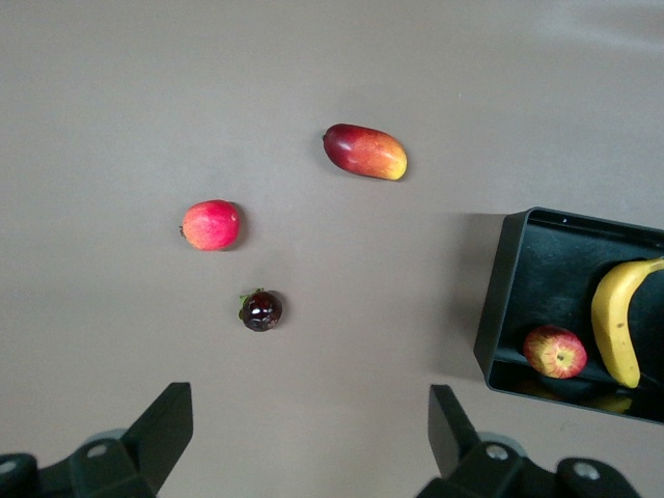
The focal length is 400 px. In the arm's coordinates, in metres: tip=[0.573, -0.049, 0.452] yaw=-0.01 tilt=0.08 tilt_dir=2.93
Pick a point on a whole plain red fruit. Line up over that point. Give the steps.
Whole plain red fruit: at (211, 223)
Going straight down, the gripper lands at: (351, 272)
Gap right in the picture: about -0.192 m
Gap up in the picture: about 0.078 m
Picture right, in the arm's axes = (cos(yaw), sin(yaw)) = (cos(-0.01), sin(-0.01)) = (1.000, -0.010)
Picture up, in the arm's axes = (-sin(yaw), cos(yaw)) = (0.010, 1.000)
Move = gap right * picture right + gap up * picture up = -0.192 * (1.000, -0.010) + 0.078 * (0.010, 1.000) = (-0.191, 0.080) m
New position = tip + move = (0.573, -0.049) + (-0.191, 0.080) = (0.382, 0.031) m
Length of the move = sqrt((-0.191)^2 + 0.080^2) = 0.207 m
Lined up already (within 0.02 m)? 0.207 >= 0.02, so no
